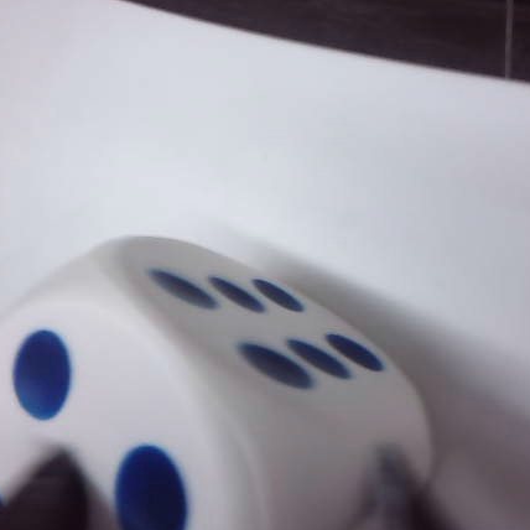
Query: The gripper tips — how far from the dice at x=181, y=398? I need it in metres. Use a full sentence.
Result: The distance from the fingertips to the dice at x=181, y=398 is 0.015 metres.
